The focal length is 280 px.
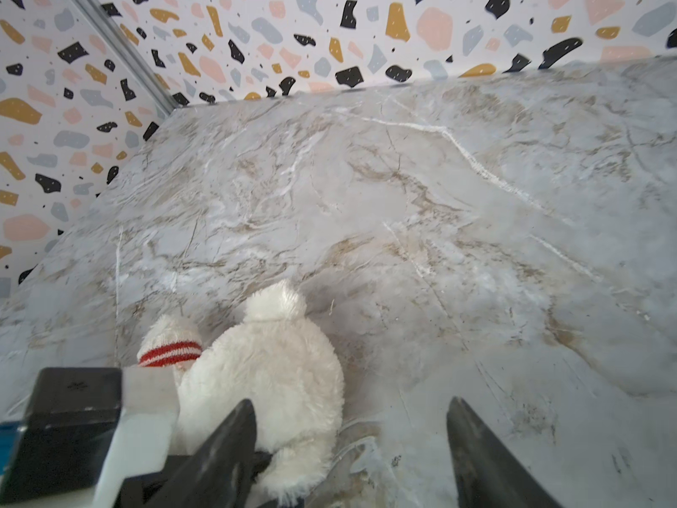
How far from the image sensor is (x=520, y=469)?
2.50 inches

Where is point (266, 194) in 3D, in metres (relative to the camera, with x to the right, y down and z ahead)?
(-0.113, -0.087, 0.457)

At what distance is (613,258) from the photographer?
0.25 metres

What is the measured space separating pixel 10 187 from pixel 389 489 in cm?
80.7

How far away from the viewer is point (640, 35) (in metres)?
0.37

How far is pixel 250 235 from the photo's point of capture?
420mm

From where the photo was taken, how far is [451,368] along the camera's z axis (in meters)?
0.25

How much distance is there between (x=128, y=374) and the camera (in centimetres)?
12.5

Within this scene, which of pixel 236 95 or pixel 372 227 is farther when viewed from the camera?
pixel 236 95

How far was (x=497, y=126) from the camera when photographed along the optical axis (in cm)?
37.7

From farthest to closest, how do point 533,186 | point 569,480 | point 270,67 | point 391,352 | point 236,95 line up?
point 236,95, point 270,67, point 533,186, point 391,352, point 569,480

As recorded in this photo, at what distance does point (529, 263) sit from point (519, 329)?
0.07 m

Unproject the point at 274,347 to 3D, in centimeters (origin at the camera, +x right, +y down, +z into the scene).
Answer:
(-4.8, 6.6, 21.9)

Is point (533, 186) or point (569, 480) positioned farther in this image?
point (533, 186)

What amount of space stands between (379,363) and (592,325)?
0.601 feet

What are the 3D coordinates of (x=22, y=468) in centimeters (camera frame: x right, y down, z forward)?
(-10.1, 6.4, 9.7)

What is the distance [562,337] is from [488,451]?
225 mm

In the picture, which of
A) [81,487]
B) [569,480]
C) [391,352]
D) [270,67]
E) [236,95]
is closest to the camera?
[81,487]

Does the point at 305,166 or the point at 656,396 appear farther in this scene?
the point at 305,166

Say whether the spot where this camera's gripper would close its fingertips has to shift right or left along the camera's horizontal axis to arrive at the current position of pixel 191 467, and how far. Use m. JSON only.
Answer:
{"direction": "left", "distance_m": 0.038}

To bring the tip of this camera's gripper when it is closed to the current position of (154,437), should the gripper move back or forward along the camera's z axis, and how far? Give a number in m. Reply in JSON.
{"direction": "forward", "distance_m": 0.019}

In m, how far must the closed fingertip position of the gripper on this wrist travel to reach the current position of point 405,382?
0.18

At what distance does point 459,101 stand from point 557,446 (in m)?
0.42

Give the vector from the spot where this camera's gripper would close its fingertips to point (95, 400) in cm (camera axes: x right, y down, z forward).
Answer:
(-9.0, 0.0, 1.3)

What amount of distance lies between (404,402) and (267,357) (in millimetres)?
125

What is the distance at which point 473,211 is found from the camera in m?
0.32

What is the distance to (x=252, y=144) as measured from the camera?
0.55 m
